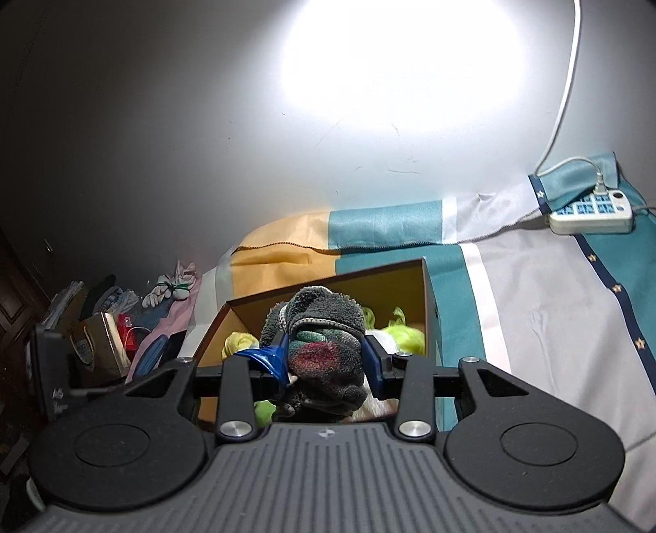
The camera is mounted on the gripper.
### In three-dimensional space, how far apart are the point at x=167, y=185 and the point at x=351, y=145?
50.2cm

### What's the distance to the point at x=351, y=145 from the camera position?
56.6cm

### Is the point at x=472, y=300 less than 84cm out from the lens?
yep

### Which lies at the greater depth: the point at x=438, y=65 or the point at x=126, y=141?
the point at x=126, y=141

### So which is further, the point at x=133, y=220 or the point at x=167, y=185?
the point at x=133, y=220

